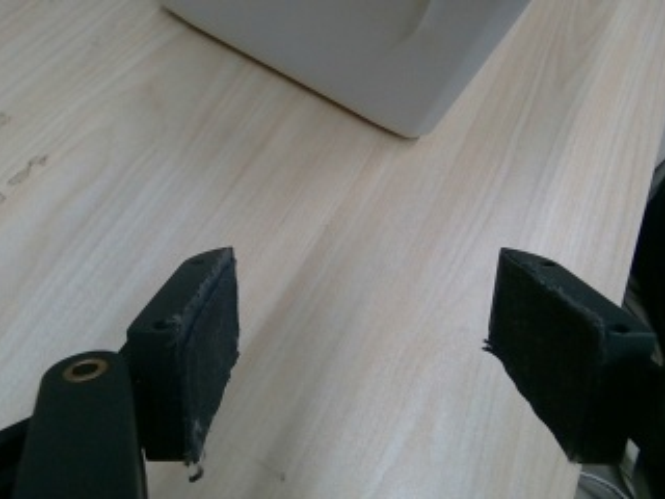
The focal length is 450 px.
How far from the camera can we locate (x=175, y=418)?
70 millimetres

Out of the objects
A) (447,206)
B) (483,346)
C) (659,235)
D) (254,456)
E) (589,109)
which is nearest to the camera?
(254,456)

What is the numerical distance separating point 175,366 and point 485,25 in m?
0.148

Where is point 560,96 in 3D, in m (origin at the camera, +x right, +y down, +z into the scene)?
(0.134, -0.090, 0.267)

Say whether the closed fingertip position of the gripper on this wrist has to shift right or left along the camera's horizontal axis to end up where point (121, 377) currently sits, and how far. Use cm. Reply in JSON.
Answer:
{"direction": "left", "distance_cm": 3.8}

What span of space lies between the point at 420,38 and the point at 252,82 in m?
0.092

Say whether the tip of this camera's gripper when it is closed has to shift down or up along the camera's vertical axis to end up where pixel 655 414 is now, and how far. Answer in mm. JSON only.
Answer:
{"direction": "down", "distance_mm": 17}

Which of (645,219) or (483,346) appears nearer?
(483,346)

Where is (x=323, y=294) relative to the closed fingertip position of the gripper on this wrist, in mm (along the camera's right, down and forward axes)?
(-12, 12, 79)

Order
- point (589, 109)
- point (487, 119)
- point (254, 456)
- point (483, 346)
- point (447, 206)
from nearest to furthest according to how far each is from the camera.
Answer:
point (254, 456), point (483, 346), point (447, 206), point (487, 119), point (589, 109)

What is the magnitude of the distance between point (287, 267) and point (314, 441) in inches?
2.78

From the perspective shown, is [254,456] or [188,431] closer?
[188,431]

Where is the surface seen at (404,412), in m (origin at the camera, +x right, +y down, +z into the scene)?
(0.029, 0.066, 0.182)

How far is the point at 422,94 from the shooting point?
19.3 cm

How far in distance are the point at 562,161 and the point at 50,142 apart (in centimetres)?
25.4

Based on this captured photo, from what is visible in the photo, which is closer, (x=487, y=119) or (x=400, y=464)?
(x=400, y=464)

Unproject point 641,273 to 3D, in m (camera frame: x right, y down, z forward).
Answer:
(0.221, 0.017, 0.325)

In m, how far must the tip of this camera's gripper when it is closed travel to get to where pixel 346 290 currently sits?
0.083

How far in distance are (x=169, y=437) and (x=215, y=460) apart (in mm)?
104

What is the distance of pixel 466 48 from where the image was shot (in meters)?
0.165

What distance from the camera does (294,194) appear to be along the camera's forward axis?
20.7cm

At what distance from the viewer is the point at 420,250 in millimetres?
210

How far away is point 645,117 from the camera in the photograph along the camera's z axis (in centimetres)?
27.7

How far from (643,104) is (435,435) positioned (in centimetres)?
24.5

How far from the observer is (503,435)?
0.186 meters

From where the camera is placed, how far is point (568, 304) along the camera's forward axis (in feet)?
0.252

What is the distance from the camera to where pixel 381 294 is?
0.199m
